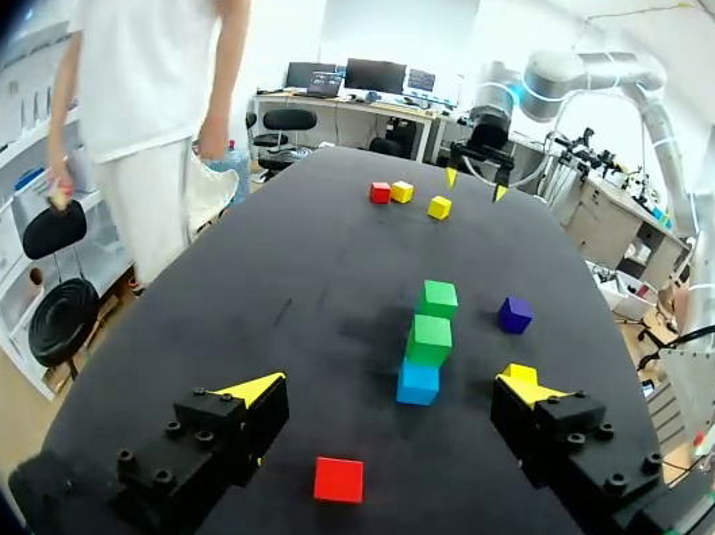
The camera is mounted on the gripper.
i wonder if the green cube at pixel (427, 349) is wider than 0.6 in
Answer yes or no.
yes

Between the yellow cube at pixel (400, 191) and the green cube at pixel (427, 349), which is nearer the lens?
the green cube

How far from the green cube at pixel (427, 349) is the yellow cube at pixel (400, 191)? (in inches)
14.9 in

